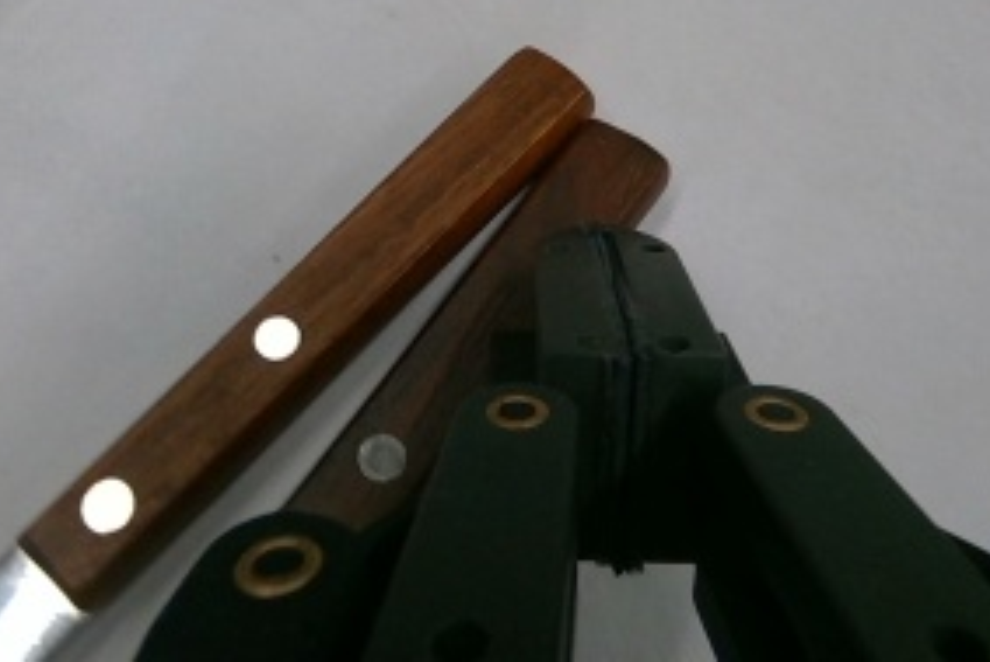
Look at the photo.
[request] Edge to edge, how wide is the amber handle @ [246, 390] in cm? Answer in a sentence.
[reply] The breadth of the amber handle @ [246, 390] is about 1.4 centimeters.
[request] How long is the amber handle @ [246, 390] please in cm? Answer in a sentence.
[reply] The actual length of the amber handle @ [246, 390] is close to 8.9 centimeters.
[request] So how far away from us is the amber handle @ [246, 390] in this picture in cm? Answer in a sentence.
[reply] The distance between the lens and the amber handle @ [246, 390] is 9.8 centimeters.
